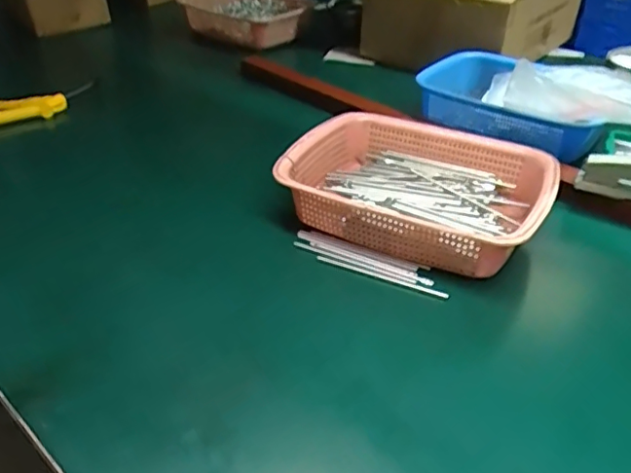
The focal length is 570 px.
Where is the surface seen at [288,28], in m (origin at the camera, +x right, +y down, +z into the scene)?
(-0.060, -0.462, 1.260)

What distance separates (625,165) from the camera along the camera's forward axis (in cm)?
68.5

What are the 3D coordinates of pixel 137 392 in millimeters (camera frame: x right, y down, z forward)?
(-149, 131, 475)

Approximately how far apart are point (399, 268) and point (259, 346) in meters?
0.185

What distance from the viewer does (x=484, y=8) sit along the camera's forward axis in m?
1.020

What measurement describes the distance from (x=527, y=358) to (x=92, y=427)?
0.377 m

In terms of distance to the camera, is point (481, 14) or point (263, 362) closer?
point (263, 362)

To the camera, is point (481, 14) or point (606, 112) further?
point (481, 14)

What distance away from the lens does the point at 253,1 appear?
1245 millimetres

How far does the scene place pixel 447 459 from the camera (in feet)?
1.411

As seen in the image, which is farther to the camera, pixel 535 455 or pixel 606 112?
pixel 606 112

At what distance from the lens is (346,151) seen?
0.770 metres

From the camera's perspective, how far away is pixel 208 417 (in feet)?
1.477

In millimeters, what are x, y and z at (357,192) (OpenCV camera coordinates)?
(50, -53, 675)

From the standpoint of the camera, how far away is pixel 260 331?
53.0 centimetres

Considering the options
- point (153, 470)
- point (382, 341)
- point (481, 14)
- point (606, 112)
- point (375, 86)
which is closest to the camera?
point (153, 470)

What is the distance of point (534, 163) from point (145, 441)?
530mm

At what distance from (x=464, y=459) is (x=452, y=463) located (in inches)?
0.46

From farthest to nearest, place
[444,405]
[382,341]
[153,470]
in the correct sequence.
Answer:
[382,341] > [444,405] > [153,470]

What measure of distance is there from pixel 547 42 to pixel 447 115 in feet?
1.513

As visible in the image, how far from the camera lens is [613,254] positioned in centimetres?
70.2

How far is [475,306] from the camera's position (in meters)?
0.574

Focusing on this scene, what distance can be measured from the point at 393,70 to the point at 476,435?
91.4cm
